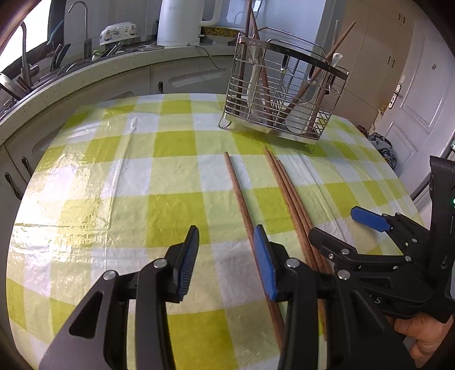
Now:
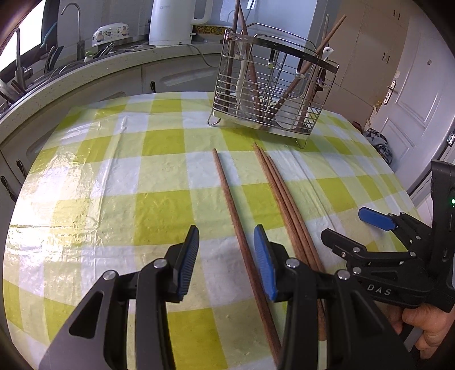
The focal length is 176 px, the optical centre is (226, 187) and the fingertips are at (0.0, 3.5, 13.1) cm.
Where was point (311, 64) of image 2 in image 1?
[321, 70]
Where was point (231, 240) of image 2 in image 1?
[243, 243]
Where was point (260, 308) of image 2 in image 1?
[271, 309]
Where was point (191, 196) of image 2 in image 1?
[204, 199]
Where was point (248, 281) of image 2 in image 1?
[259, 282]
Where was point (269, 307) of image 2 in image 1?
[280, 308]
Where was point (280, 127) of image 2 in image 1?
[290, 132]
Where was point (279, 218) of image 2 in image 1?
[289, 222]
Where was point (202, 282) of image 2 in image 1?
[215, 283]
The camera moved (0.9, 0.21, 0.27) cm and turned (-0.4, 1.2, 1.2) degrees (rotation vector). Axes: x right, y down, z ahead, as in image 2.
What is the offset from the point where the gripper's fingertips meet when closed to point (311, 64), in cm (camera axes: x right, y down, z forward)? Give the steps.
In image 1: (321, 70)
Lens distortion: too large to triangulate
Depth by eye ≈ 15.6 cm
Right of the camera ≈ 10.3 cm
Down from the camera ≈ -15.0 cm
Offset = (right, down, depth) - fingertips = (10.3, -15.0, 15.6) - (0.0, 3.5, 13.1) = (10.3, -18.5, 2.5) cm
If I closed now, would that point be between the fingertips? no
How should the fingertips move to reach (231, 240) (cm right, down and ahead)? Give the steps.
In image 1: (243, 243)
Lens distortion: small
With the camera's turn undone = (243, 243) rotated by (0.4, -1.2, -1.2) degrees = (240, 241)
Shift in x = 240 - 231 = 9 px, too small to triangulate
Depth by eye ≈ 15.2 cm
Right of the camera = (x - centre x) · depth / focal length = (231 - 226) · 15.2 / 176 = 0.4 cm
Down from the camera = (y - centre y) · depth / focal length = (240 - 187) · 15.2 / 176 = 4.6 cm
Offset = (right, down, depth) - fingertips = (0.4, 4.6, 15.2) - (0.0, 3.5, 13.1) = (0.4, 1.1, 2.1) cm
If I closed now, would that point be between the fingertips? no
